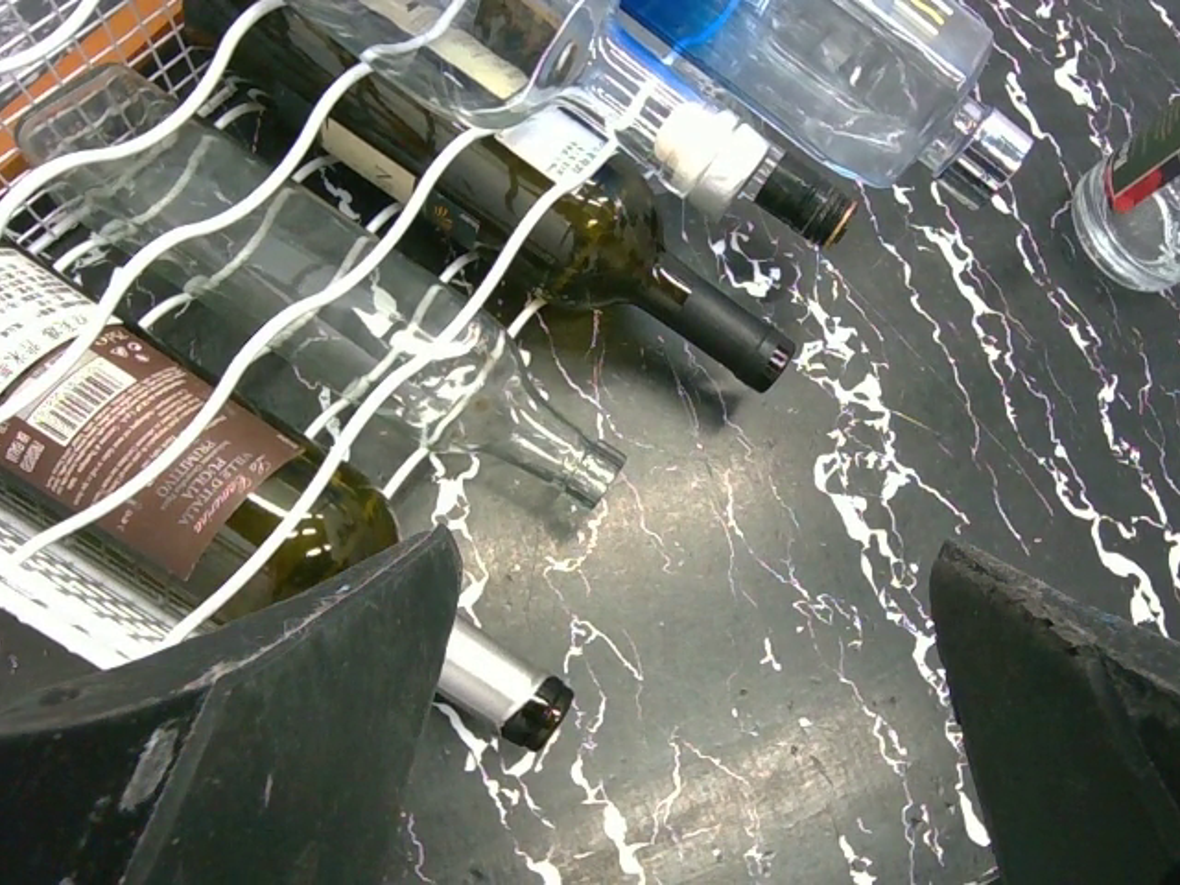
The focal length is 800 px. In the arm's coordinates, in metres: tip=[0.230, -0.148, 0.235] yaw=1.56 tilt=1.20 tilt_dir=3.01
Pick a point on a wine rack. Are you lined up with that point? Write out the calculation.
Wine rack: at (11, 566)
Where the gripper would land if lowered vertically: (551, 638)
Offset right in the image ≈ -0.150 m
Offset up in the image ≈ 0.003 m
Image right, in the arm's axes = (cos(yaw), sin(yaw)) = (cos(1.56), sin(1.56)) = (0.011, 1.000)
Image up, in the arm's axes = (-sin(yaw), cos(yaw)) = (-1.000, 0.011)
Move = offset right * image right + offset up * image up = -0.150 * (0.011, 1.000) + 0.003 * (-1.000, 0.011) = (-0.005, -0.150) m
Target = tip + move = (0.230, -0.148) + (-0.005, -0.150) = (0.225, -0.298) m
Length of the move = sqrt((-0.005)^2 + (-0.150)^2) = 0.150 m
Lined up (within 0.02 m)? 0.150 >= 0.02, so no
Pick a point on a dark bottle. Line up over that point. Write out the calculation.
Dark bottle: at (190, 526)
Where the gripper would land if lowered vertically: (551, 638)
Offset right in the image ≈ -0.126 m
Offset up in the image ≈ 0.026 m
Image right, in the arm's axes = (cos(yaw), sin(yaw)) = (cos(1.56), sin(1.56)) = (0.011, 1.000)
Image up, in the arm's axes = (-sin(yaw), cos(yaw)) = (-1.000, 0.011)
Move = offset right * image right + offset up * image up = -0.126 * (0.011, 1.000) + 0.026 * (-1.000, 0.011) = (-0.027, -0.126) m
Target = tip + move = (0.230, -0.148) + (-0.027, -0.126) = (0.203, -0.274) m
Length of the move = sqrt((-0.027)^2 + (-0.126)^2) = 0.129 m
Lined up to begin with (within 0.02 m)? 0.129 >= 0.02, so no
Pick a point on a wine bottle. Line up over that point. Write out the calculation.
Wine bottle: at (598, 262)
Where the gripper would land if lowered vertically: (551, 638)
Offset right in the image ≈ 0.005 m
Offset up in the image ≈ 0.156 m
Image right, in the arm's axes = (cos(yaw), sin(yaw)) = (cos(1.56), sin(1.56)) = (0.011, 1.000)
Image up, in the arm's axes = (-sin(yaw), cos(yaw)) = (-1.000, 0.011)
Move = offset right * image right + offset up * image up = 0.005 * (0.011, 1.000) + 0.156 * (-1.000, 0.011) = (-0.156, 0.007) m
Target = tip + move = (0.230, -0.148) + (-0.156, 0.007) = (0.074, -0.141) m
Length of the move = sqrt((-0.156)^2 + 0.007^2) = 0.156 m
Lined up to begin with (within 0.02 m)? 0.156 >= 0.02, so no
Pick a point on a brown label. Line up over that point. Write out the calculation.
Brown label: at (82, 441)
Where the gripper would land if lowered vertically: (551, 638)
Offset right in the image ≈ -0.162 m
Offset up in the image ≈ 0.050 m
Image right, in the arm's axes = (cos(yaw), sin(yaw)) = (cos(1.56), sin(1.56)) = (0.011, 1.000)
Image up, in the arm's axes = (-sin(yaw), cos(yaw)) = (-1.000, 0.011)
Move = offset right * image right + offset up * image up = -0.162 * (0.011, 1.000) + 0.050 * (-1.000, 0.011) = (-0.052, -0.161) m
Target = tip + move = (0.230, -0.148) + (-0.052, -0.161) = (0.178, -0.309) m
Length of the move = sqrt((-0.052)^2 + (-0.161)^2) = 0.169 m
Lined up to begin with (within 0.02 m)? 0.169 >= 0.02, so no
